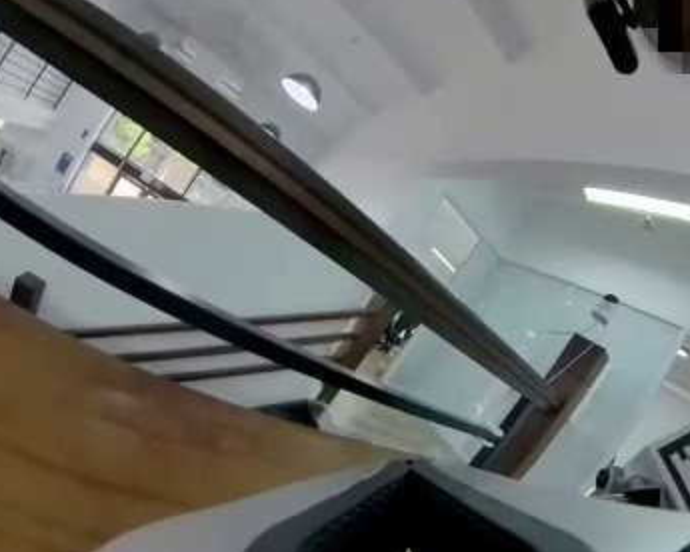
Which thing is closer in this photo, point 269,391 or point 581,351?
point 581,351

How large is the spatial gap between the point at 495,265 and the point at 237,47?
6360 mm

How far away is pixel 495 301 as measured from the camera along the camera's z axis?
3778 millimetres

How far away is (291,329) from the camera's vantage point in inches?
84.61

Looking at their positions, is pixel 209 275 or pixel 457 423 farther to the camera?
pixel 209 275

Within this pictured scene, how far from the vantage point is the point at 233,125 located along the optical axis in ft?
1.057

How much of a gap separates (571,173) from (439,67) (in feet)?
9.549

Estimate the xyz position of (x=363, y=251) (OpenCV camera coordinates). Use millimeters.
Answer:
(24, -35, 421)

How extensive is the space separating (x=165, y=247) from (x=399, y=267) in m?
1.685

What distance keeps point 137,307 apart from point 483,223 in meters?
3.895

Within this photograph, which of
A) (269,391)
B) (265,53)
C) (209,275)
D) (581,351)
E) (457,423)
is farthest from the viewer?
(265,53)

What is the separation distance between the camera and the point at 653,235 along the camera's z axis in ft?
7.595

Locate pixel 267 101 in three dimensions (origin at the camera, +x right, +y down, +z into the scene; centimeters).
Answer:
(-179.6, -383.7, 633.7)

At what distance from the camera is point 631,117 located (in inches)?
46.81

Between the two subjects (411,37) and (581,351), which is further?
(411,37)

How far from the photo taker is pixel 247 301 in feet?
6.479

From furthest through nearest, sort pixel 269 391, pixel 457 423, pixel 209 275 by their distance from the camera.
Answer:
pixel 269 391
pixel 209 275
pixel 457 423

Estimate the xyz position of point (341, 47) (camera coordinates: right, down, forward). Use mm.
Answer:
(-183, -3492, 4143)

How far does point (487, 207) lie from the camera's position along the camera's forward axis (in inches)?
149.19

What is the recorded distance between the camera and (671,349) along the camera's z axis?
1778mm

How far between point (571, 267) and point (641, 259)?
847 mm

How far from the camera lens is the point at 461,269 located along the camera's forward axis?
4.122 meters

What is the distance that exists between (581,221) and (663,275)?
1315 millimetres
